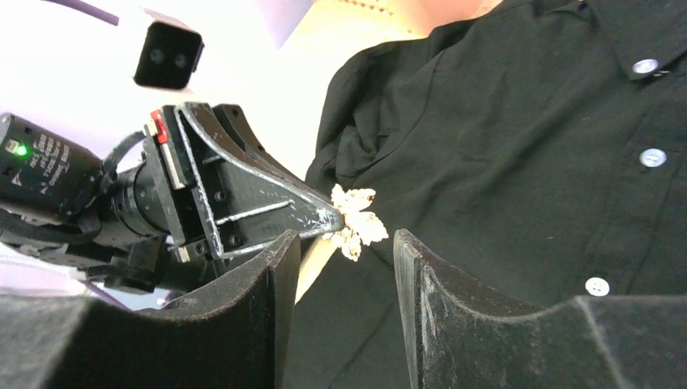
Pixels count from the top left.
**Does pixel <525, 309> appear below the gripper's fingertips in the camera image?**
yes

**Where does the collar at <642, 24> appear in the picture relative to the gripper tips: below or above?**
above

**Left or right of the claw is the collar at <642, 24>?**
right

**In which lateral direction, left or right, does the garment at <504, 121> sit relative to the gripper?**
right

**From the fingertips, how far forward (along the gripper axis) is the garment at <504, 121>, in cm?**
15.4

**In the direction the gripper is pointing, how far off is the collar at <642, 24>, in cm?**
17.0

